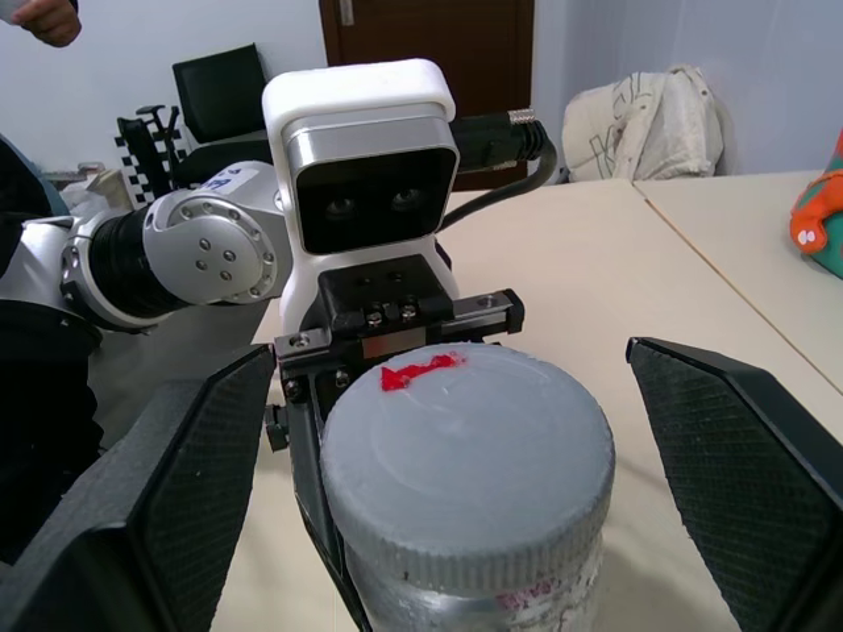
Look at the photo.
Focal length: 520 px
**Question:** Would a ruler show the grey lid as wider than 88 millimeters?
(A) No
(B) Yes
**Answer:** (A)

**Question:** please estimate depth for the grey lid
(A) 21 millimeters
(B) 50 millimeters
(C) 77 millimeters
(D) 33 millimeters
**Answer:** (C)

